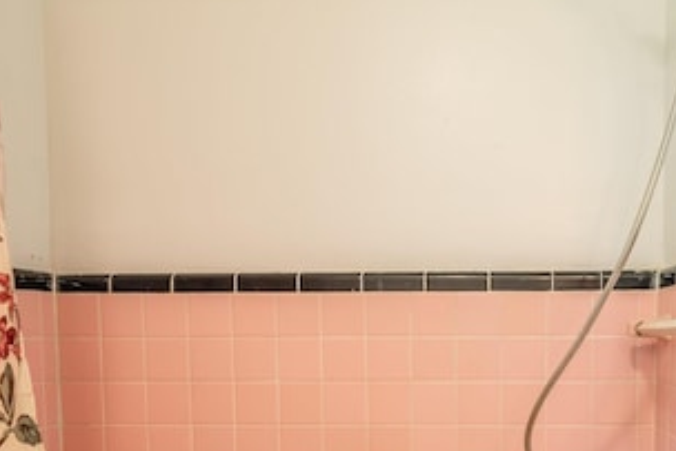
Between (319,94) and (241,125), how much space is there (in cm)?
18

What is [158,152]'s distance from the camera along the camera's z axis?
1.34 metres

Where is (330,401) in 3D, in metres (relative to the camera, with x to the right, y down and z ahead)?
(-0.01, 0.37, 1.17)

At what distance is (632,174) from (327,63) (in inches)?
26.9

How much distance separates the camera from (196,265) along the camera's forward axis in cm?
130

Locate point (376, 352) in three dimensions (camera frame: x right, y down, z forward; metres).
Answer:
(0.09, 0.27, 1.16)

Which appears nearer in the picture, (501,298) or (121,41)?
(501,298)

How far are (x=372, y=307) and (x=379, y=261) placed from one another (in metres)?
0.10

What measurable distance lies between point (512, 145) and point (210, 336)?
2.48 feet

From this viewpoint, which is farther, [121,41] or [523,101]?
[121,41]

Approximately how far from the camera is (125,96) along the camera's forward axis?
1.36 metres

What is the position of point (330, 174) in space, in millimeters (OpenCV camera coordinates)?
(-2, -102, 1239)

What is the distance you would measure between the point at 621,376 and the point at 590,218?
34cm

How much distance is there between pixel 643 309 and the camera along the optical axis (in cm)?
105

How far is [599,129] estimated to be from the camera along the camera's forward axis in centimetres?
111

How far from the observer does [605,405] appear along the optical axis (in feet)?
3.40

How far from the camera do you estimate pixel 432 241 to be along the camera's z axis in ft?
3.85

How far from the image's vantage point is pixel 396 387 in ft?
3.73

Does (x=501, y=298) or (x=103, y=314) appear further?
(x=103, y=314)

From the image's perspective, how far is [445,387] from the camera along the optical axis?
1.11m

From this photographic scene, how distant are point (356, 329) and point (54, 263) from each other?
2.25 ft
